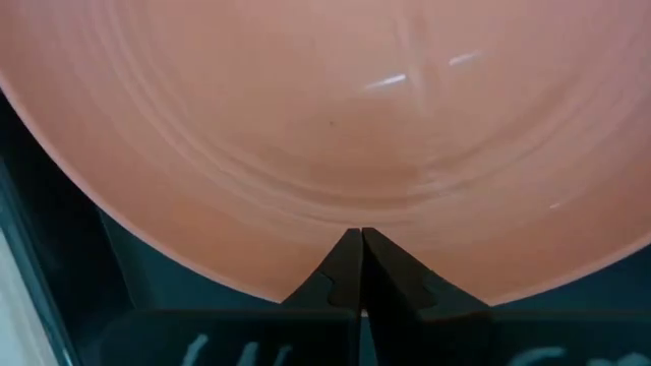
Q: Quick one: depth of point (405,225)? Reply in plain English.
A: From the lens, point (405,225) is about 12.7 cm away.
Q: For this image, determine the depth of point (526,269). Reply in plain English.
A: From the viewpoint of this photo, point (526,269) is 11.0 cm away.
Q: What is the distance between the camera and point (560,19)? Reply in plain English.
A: The range from the camera to point (560,19) is 11.5 cm.
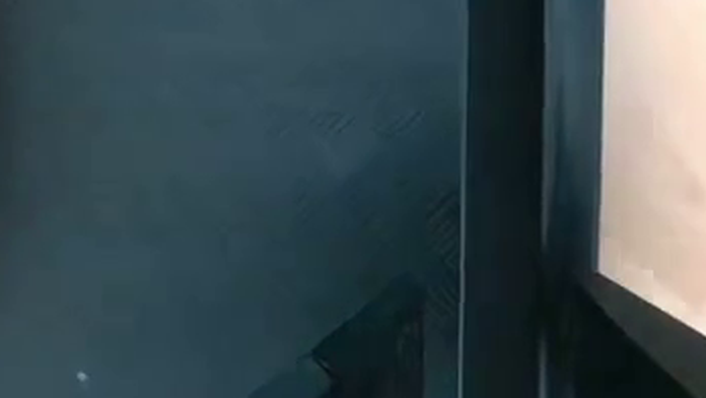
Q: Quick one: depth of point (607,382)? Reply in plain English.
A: From the lens, point (607,382) is about 8.2 cm away.
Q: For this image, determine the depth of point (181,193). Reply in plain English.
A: From the viewpoint of this photo, point (181,193) is 13.0 cm away.
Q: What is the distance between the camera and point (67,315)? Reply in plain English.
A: The range from the camera to point (67,315) is 13.6 cm.
